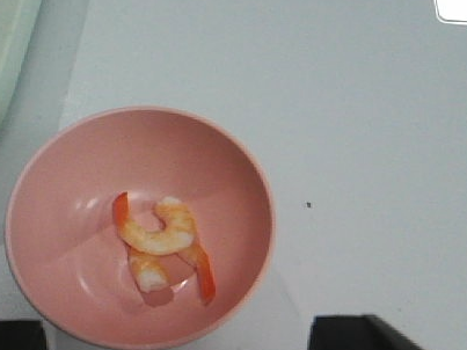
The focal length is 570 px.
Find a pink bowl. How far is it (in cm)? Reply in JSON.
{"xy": [152, 152], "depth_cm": 33.1}
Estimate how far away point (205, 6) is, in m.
0.434
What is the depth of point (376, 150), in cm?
37.2
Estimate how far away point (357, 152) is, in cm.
37.1
